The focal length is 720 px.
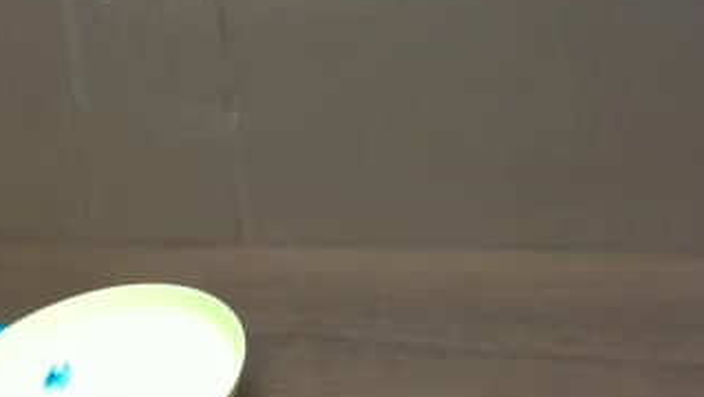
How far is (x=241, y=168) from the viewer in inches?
25.19

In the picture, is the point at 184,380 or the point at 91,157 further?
the point at 91,157

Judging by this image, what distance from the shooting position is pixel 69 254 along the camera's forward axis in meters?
0.64

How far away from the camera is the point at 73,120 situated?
640 millimetres

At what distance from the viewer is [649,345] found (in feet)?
1.60

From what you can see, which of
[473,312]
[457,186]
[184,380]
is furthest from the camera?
[457,186]

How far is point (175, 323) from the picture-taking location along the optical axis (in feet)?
1.48

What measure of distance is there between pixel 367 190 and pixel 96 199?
0.848 feet

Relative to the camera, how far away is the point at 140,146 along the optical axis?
25.26 inches

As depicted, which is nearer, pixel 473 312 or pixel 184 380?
pixel 184 380

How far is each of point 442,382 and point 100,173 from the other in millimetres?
385

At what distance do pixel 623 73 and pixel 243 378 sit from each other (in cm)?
37.0

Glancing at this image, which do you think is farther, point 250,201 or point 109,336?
point 250,201

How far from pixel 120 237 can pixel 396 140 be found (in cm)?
28.0

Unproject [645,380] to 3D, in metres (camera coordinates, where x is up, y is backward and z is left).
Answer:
(-0.111, -0.449, -0.176)

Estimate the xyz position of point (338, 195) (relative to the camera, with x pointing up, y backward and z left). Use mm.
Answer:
(2, -639, 14)

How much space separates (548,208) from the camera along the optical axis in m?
0.62

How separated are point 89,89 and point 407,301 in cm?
33.8

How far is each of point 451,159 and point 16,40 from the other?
397 millimetres

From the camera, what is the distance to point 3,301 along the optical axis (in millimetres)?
555

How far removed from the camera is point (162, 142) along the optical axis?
2.097ft

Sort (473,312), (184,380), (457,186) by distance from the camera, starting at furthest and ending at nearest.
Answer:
(457,186) → (473,312) → (184,380)

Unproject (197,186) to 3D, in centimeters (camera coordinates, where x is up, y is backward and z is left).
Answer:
(1.1, -65.0, 14.3)
